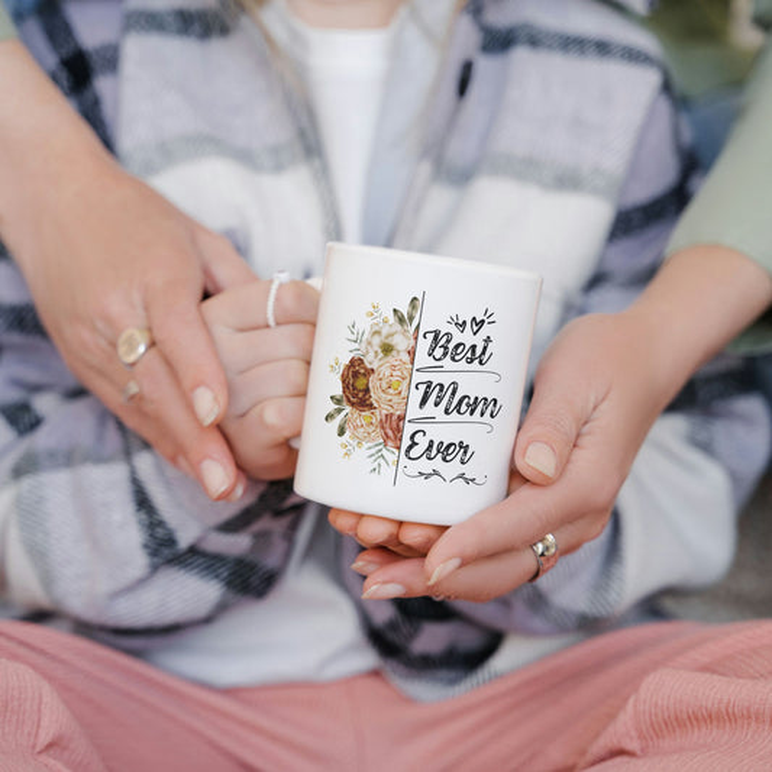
Which object has the greater depth, the spot at pixel (15, 235) or the white ceramic mug seen at (416, 383)?
Answer:
The spot at pixel (15, 235)
I'd like to know which is nearer the camera: the spot at pixel (584, 244) or the gold ring seen at (545, 555).
Answer:
The gold ring seen at (545, 555)
Checking: how far is the spot at pixel (426, 439) from my camera right now?
Answer:
45.8 cm
Estimate the camera's range to the spot at pixel (180, 491).
Answer:
58.7 cm
distance from the spot at pixel (584, 244) to the gold ring seen at (545, 555)?
Answer:
18.6 cm
Between the spot at pixel (15, 235) and the white ceramic mug seen at (416, 383), what's the distance?
Answer:
23.0 cm
